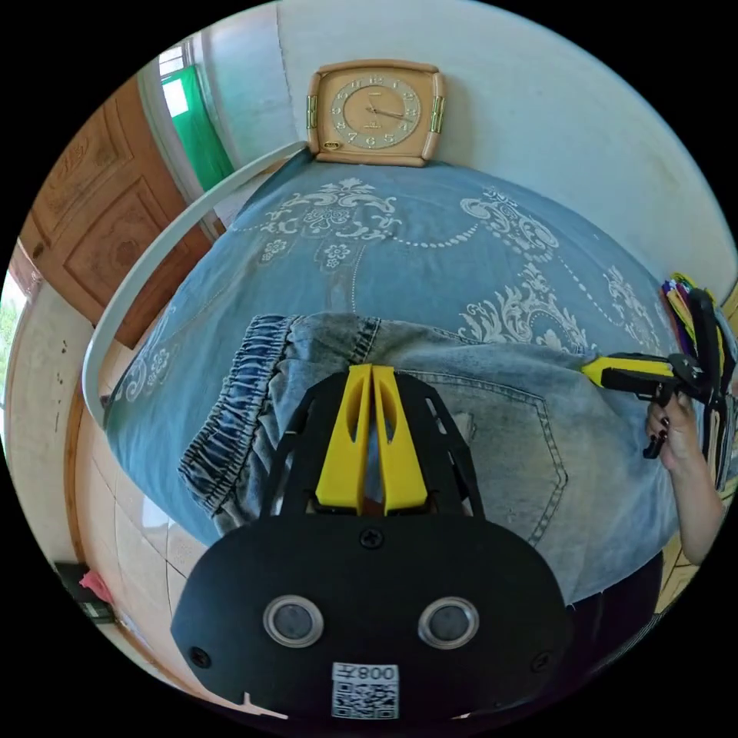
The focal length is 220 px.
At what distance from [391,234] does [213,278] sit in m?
0.383

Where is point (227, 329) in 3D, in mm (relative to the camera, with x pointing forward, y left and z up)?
(302, 235, 76)

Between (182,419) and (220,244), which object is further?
(220,244)

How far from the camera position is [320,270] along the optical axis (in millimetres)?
346

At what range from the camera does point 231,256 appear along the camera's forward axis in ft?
1.226

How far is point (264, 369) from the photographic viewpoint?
0.209m

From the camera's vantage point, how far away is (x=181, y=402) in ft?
0.837

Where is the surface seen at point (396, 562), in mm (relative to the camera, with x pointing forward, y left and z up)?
(42, -6, -47)

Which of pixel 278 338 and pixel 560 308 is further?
pixel 560 308

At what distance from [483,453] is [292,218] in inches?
23.55

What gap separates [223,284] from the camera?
0.343 metres

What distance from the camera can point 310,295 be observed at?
1.064 feet

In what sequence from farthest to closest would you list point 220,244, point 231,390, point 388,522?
point 220,244, point 231,390, point 388,522

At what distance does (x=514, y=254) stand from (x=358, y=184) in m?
0.476

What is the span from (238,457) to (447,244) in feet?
1.586

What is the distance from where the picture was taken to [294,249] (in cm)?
37.1

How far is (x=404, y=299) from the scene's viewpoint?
31.9 centimetres

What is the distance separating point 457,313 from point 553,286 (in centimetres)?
28.0

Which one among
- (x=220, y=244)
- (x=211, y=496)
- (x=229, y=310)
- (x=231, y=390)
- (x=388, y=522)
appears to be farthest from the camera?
(x=220, y=244)

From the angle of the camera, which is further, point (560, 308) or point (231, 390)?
point (560, 308)

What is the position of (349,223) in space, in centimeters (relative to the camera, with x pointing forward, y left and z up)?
(40.2, 5.0, 33.3)

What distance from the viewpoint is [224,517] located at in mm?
148

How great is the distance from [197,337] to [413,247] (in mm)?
427
